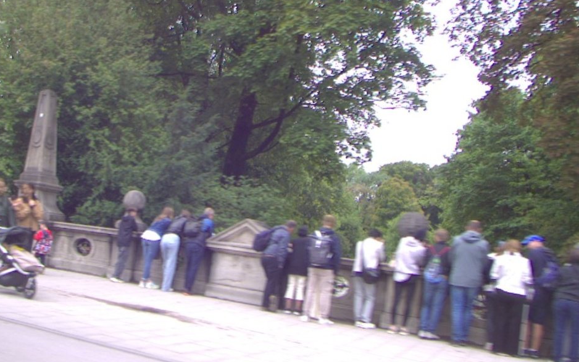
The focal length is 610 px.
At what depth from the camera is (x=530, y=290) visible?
367 inches

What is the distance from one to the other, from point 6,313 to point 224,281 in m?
5.37

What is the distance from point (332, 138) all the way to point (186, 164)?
5076mm

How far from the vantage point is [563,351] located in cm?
891

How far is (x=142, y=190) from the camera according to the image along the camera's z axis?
47.9 feet

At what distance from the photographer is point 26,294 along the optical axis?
8356 millimetres

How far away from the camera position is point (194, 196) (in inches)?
592

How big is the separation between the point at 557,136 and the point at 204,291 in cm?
1052

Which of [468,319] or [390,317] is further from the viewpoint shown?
[390,317]

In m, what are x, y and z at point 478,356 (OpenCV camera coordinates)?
(2.57, 2.37, 8.86)

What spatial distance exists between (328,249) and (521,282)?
9.08 ft

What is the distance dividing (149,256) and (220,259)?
4.82 feet

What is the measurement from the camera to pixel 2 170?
13795 millimetres

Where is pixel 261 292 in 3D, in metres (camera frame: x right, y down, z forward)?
(-0.54, 2.01, 11.38)

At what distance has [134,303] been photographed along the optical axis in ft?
31.9

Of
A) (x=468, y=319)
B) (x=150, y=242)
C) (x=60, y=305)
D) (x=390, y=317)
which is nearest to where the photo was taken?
(x=60, y=305)

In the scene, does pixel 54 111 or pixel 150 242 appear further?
pixel 54 111

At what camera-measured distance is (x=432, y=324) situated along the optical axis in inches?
391

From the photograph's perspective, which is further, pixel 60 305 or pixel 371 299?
pixel 371 299

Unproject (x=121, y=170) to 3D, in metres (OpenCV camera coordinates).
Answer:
(-4.27, -0.27, 15.08)

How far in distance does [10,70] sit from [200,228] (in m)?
6.68

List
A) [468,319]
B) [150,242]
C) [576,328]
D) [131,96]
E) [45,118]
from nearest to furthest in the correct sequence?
[576,328]
[468,319]
[150,242]
[45,118]
[131,96]

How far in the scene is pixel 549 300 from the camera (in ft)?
31.0
